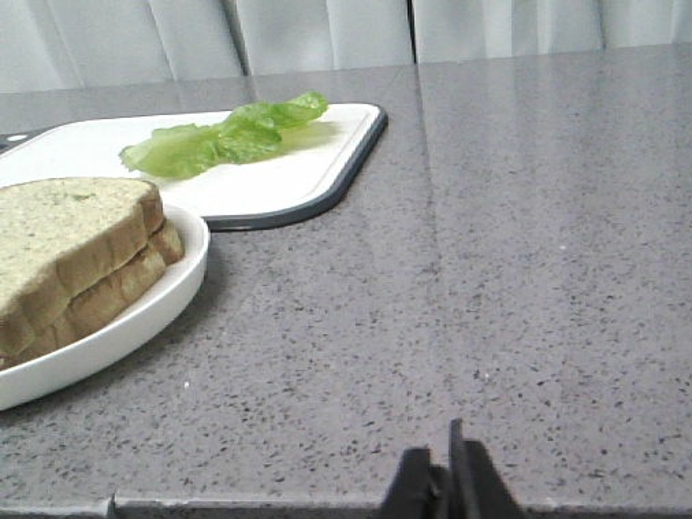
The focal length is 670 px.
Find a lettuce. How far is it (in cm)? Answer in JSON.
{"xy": [181, 151], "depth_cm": 45.8}
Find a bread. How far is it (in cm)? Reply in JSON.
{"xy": [86, 243], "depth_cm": 28.6}
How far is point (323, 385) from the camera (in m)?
0.252
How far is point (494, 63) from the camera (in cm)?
70.5
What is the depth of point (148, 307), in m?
0.274
